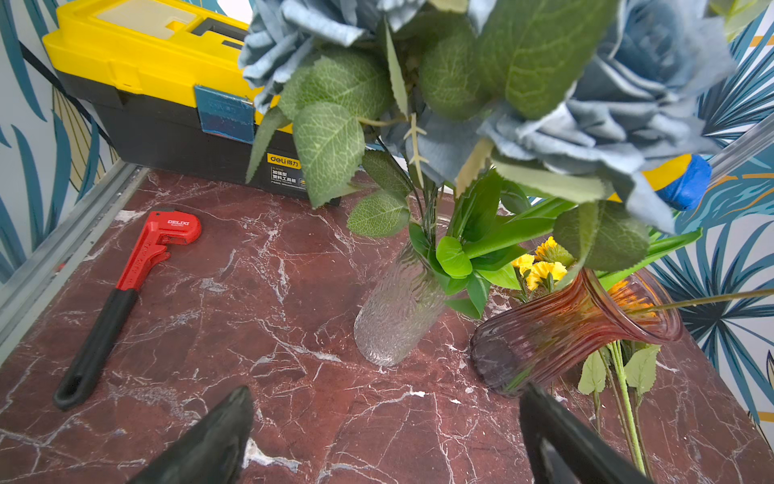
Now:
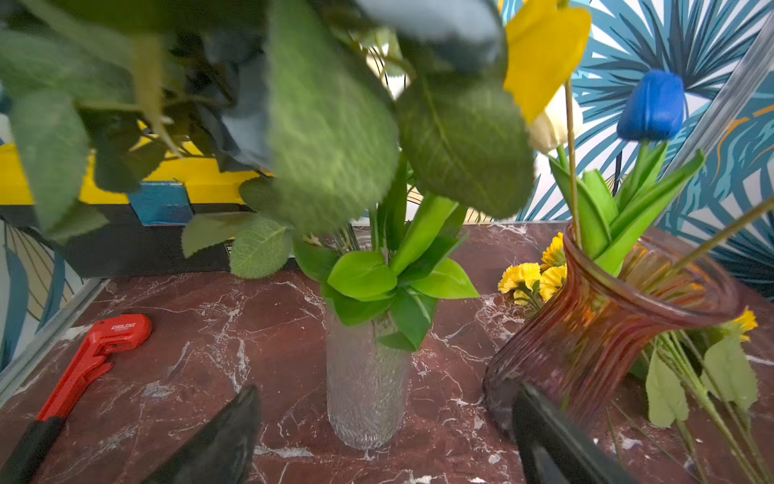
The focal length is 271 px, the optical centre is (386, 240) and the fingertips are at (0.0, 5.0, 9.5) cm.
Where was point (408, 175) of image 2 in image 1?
[502, 192]
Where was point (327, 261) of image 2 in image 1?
[418, 235]
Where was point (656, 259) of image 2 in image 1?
[636, 289]
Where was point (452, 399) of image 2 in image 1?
[445, 344]
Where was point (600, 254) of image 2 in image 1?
[602, 276]
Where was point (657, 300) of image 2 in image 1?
[631, 319]
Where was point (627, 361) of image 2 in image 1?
[588, 352]
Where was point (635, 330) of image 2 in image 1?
[605, 334]
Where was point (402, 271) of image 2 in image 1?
[473, 259]
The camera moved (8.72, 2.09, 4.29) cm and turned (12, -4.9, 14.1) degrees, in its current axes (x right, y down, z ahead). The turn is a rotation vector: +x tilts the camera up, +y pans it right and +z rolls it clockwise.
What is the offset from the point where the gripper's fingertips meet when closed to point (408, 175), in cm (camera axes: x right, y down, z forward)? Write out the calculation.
Match in image 1: (502, 192)
Lens distortion: small
With the camera's turn undone = (502, 192) rotated by (-12, 4.9, -14.1) degrees = (518, 218)
Disparity in x = 518 − 408 = 110 px
Pixels from centre = 518 − 386 = 132 px
Depth = (focal length × move right − pixels from centre × move ahead) ÷ disparity = (271 × 8.72 − 132 × 4.29) ÷ 110 = (2363.12 − 566.28) ÷ 110 = 1796.84 ÷ 110 = 16.3 cm
Right of the camera ≈ 1.3 cm
Down from the camera ≈ -3.7 cm
Offset = (right, down, depth) − fingertips = (1.3, -3.7, 16.3) − (0.0, 5.0, 9.5) = (1.3, -8.7, 6.8) cm
If I closed now, would that point be between the fingertips? no
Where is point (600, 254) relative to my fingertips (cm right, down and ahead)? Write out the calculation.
Match in image 1: (602, 276)
Lens distortion: small
With the camera's turn undone = (602, 276) rotated by (-12, 4.9, -14.1) degrees = (660, 277)
Disparity in x = 660 − 600 = 60 px
Pixels from centre = 660 − 386 = 274 px
Depth = (focal length × move right − pixels from centre × move ahead) ÷ disparity = (271 × 8.72 − 274 × 4.29) ÷ 60 = (2363.12 − 1175.46) ÷ 60 = 1187.66 ÷ 60 = 19.8 cm
Right of the camera = (x − centre x) × depth ÷ focal length = (600 − 386) × 19.8 ÷ 271 = 15.6 cm
Down from the camera = (y − centre y) × depth ÷ focal length = (254 − 240) × 19.8 ÷ 271 = 1.0 cm
Offset = (right, down, depth) − fingertips = (15.6, 1.0, 19.8) − (0.0, 5.0, 9.5) = (15.6, -4.0, 10.3) cm
If I closed now, would that point be between the fingertips? no
